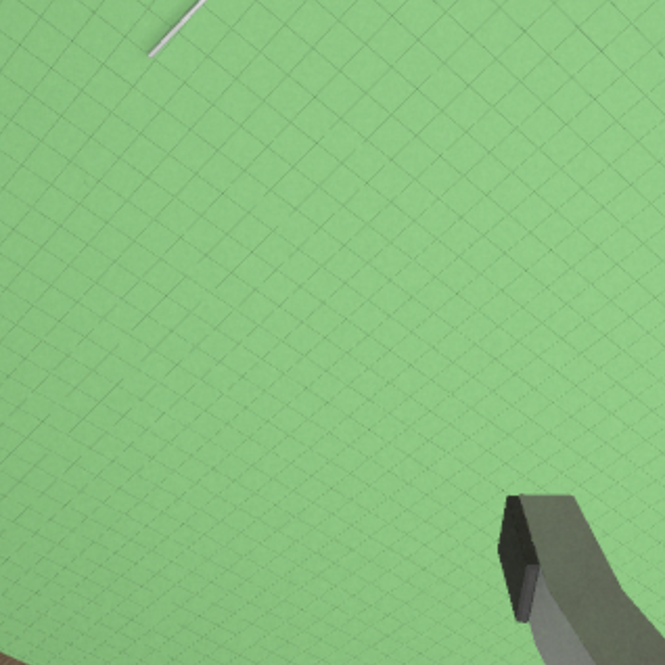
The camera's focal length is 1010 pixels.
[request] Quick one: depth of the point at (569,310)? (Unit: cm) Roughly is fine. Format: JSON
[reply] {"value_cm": 51}
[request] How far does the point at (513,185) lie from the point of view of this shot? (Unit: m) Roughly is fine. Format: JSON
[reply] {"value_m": 0.46}
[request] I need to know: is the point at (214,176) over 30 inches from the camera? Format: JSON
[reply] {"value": false}
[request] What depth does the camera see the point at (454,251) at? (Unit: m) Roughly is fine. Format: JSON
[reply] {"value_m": 0.48}
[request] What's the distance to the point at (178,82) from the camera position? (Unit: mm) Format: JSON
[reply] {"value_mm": 420}
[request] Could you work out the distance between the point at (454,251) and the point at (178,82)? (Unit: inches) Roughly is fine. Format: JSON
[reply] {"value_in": 6}
